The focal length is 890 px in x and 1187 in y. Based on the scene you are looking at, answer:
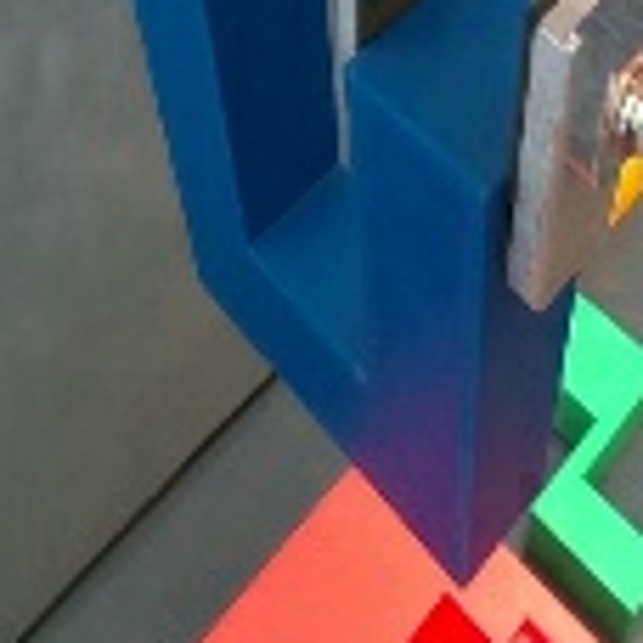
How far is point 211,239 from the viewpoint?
0.229m

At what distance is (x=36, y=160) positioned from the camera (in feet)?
1.453

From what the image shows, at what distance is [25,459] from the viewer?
43.7 centimetres

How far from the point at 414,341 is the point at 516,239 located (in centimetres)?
3.6

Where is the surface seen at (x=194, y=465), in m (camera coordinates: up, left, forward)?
(-0.058, 0.067, 0.481)

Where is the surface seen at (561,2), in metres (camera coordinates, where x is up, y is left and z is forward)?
(0.031, -0.031, 0.112)

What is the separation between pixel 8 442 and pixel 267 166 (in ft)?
0.897

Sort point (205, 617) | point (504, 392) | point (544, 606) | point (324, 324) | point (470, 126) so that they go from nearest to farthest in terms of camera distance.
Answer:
point (470, 126)
point (504, 392)
point (324, 324)
point (544, 606)
point (205, 617)

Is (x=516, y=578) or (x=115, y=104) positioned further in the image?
(x=115, y=104)

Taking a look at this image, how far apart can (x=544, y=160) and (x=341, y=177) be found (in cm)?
10.6

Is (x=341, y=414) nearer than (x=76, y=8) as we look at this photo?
Yes

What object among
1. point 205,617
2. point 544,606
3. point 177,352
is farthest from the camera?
point 177,352

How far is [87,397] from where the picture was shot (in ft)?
1.481

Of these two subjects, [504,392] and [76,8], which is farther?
[76,8]

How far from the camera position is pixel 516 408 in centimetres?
17.4

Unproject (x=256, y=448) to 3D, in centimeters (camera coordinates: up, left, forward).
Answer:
(-5.2, 3.4, 48.4)

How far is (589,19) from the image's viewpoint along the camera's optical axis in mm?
109

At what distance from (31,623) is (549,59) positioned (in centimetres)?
39.1

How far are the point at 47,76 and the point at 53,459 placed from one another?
5.51 inches

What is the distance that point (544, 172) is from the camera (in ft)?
0.391

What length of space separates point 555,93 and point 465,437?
2.70 inches

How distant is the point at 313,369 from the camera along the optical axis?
21.2cm

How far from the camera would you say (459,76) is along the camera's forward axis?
0.455 feet
